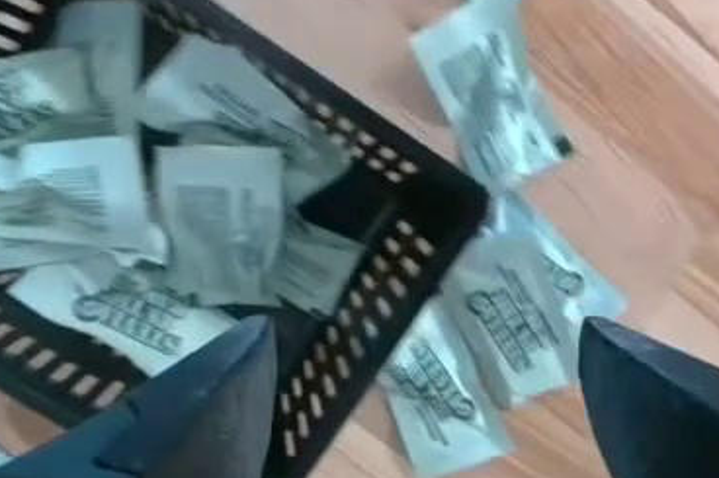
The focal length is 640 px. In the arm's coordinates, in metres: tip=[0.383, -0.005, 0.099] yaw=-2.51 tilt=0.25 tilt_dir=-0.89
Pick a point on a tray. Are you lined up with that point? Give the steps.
Tray: at (395, 293)
Spot straight below the gripper: (418, 276)
Gap right in the image ≈ -0.006 m
Gap up in the image ≈ -0.007 m
Image right, in the arm's axes = (cos(yaw), sin(yaw)) = (cos(-2.51), sin(-2.51)) = (-0.807, -0.590)
Image up, in the arm's axes = (-sin(yaw), cos(yaw)) = (0.590, -0.807)
Move = gap right × image right + gap up × image up = -0.006 × (-0.807, -0.590) + (-0.007) × (0.590, -0.807) = (0.001, 0.009) m
Goal = tip + move = (0.383, -0.005) + (0.001, 0.009) = (0.384, 0.004) m
Length of the move = √(0.001² + 0.009²) = 0.009 m
Lined up (within 0.02 m)? 0.009 < 0.02, so yes
